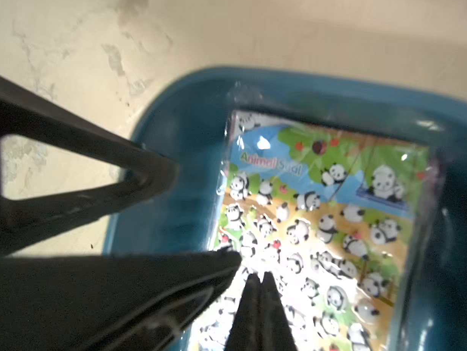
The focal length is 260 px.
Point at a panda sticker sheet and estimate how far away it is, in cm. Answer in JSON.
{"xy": [321, 190], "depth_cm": 13.4}
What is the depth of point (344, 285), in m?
0.127
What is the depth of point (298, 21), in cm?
16.6
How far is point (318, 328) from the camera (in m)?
0.131
